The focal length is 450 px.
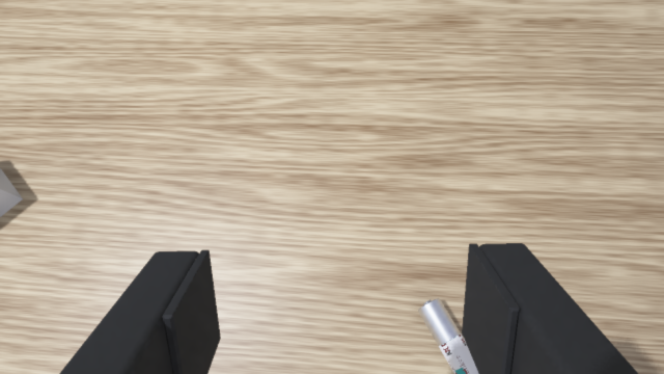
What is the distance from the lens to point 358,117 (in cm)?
31.2

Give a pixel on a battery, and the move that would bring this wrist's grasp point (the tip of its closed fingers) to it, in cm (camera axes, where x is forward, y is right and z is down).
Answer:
(447, 337), offset (14.3, 6.1, 5.8)

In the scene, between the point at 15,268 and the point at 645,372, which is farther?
the point at 15,268

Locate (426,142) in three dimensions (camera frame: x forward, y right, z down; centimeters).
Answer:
(30.1, 6.3, -2.9)

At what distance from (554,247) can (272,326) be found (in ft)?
0.575

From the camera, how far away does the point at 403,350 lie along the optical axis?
10.17 inches

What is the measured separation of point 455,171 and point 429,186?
0.80 inches

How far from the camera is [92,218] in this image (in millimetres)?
302

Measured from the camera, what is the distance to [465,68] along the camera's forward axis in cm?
31.8

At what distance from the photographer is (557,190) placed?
0.283 metres

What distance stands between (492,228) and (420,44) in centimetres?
14.2

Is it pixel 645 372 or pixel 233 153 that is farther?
pixel 233 153

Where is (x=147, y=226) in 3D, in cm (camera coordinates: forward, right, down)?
(29.7, -12.1, 2.6)

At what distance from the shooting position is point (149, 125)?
324 millimetres

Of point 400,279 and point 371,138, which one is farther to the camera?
point 371,138

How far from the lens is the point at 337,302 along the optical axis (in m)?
0.270

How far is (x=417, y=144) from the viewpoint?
301 mm

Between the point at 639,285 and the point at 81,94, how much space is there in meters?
0.393
